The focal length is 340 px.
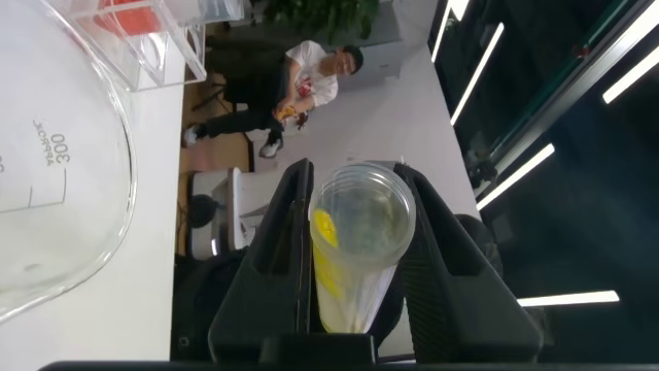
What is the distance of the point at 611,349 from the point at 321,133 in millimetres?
4070

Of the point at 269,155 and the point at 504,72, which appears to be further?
the point at 504,72

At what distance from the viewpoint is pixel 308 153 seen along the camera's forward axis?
137.70 inches

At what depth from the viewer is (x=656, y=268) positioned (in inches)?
125.14

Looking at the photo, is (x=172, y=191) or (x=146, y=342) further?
(x=172, y=191)

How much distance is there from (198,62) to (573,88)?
380.1 centimetres

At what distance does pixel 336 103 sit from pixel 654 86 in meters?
2.893

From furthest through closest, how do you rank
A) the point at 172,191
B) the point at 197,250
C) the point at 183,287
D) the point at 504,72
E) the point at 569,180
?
the point at 504,72 > the point at 569,180 > the point at 197,250 > the point at 183,287 > the point at 172,191

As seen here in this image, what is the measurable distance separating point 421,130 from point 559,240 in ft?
7.993

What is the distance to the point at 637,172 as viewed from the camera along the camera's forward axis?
318.7 centimetres

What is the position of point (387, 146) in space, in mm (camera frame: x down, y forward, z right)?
(-435, 3435, 623)

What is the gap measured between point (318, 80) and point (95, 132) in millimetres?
2350

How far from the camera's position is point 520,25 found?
388.4 centimetres

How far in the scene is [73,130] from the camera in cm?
11.9

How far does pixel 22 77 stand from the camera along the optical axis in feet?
0.365

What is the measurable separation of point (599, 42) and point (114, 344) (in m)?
3.633

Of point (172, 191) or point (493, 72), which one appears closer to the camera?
point (172, 191)

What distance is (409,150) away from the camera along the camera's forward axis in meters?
3.408

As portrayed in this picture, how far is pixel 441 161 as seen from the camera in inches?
132.15

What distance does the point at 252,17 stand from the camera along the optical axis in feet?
10.145

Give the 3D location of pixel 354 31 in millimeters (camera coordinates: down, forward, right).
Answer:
(-1435, 3029, 252)

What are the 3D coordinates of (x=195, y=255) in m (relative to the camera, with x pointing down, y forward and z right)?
(0.364, 1.848, -0.731)

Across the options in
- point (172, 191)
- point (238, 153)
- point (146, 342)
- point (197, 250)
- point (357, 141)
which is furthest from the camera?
point (357, 141)
